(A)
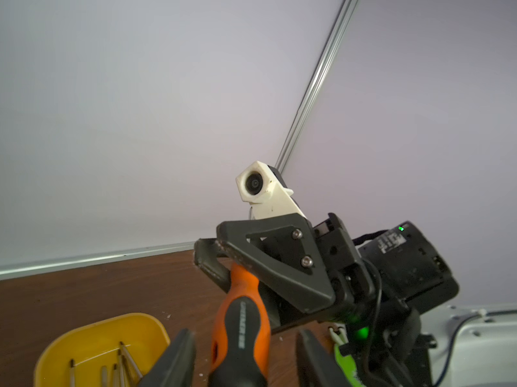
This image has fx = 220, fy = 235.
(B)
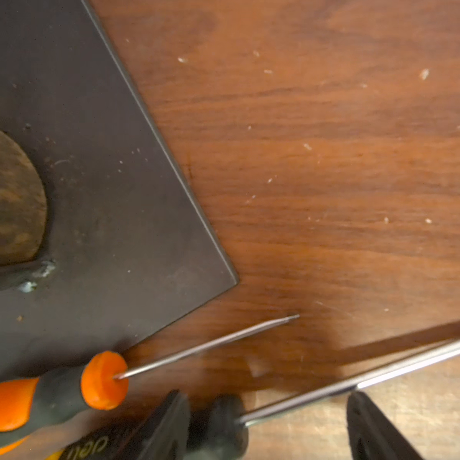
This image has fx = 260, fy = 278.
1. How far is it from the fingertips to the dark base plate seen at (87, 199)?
9.7 centimeters
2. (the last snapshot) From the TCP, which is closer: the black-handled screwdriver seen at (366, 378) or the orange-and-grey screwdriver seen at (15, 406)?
The black-handled screwdriver
